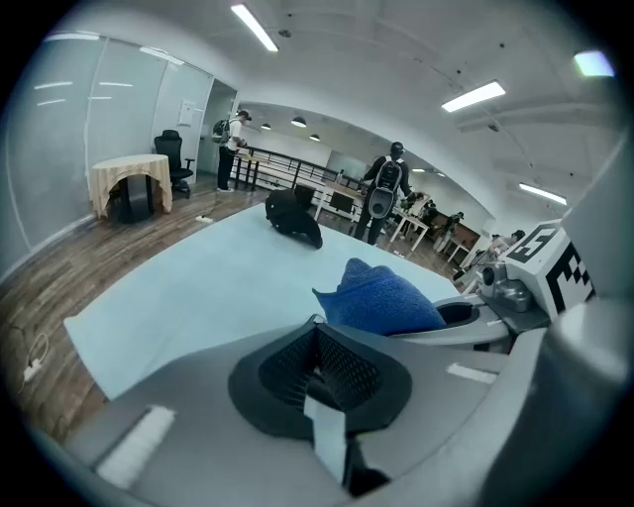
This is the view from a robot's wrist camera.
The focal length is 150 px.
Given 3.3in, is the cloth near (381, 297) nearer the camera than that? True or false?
False.
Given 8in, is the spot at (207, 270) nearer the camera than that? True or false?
False.
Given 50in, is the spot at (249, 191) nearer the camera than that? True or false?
False.
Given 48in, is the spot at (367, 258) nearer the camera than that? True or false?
True.
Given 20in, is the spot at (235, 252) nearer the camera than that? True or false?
True.
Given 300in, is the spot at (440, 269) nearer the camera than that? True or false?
True.
